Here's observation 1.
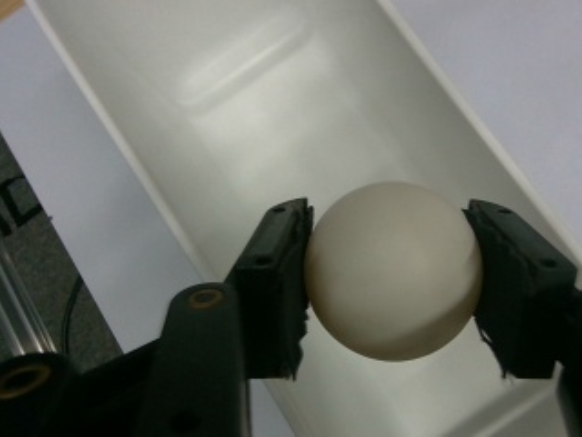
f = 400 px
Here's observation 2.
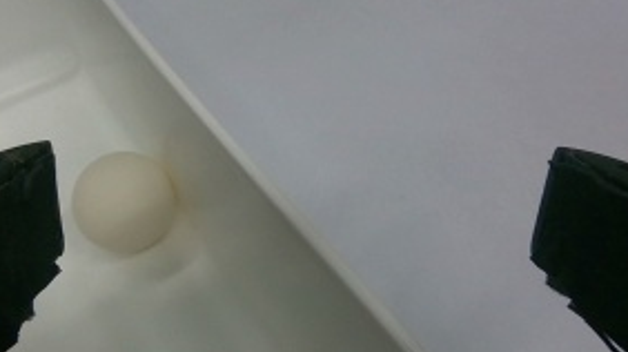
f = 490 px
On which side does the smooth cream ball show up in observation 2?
left
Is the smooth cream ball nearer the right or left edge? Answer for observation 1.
right
